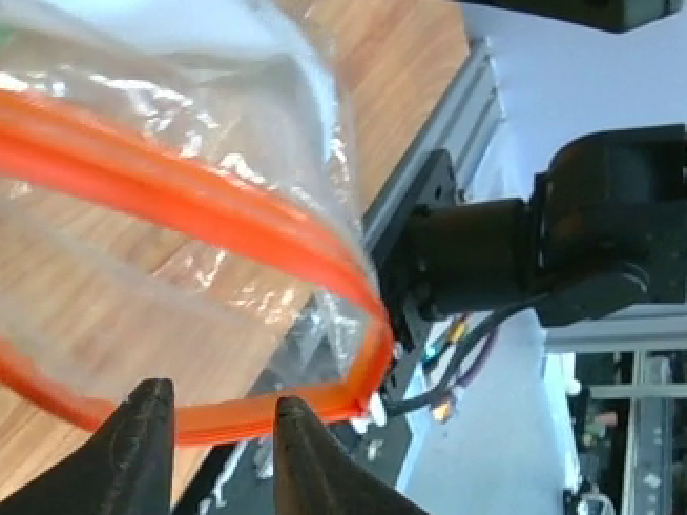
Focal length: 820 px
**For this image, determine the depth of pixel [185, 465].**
0.274m.

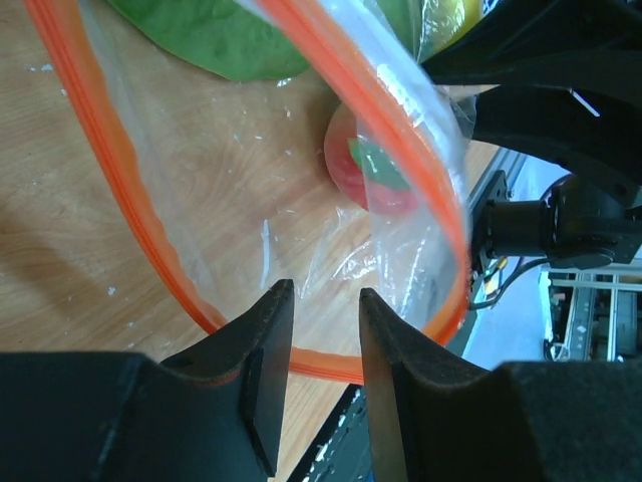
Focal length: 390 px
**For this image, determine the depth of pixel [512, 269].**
0.532m.

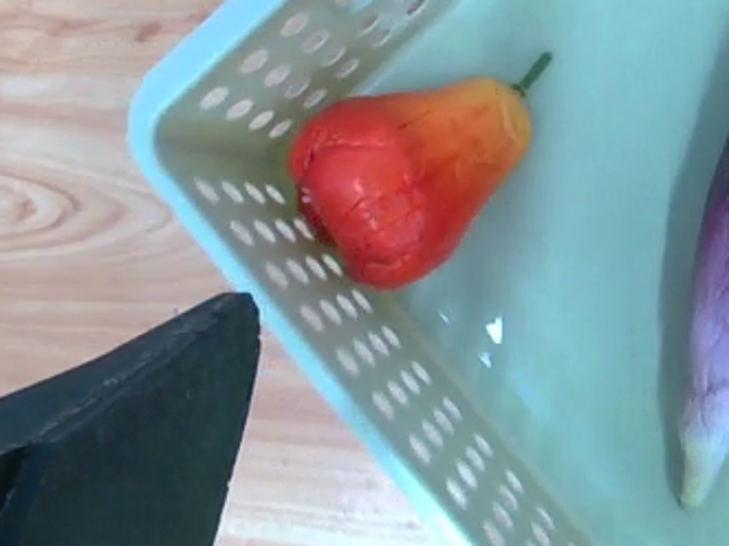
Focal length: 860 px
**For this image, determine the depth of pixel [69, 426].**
0.096m.

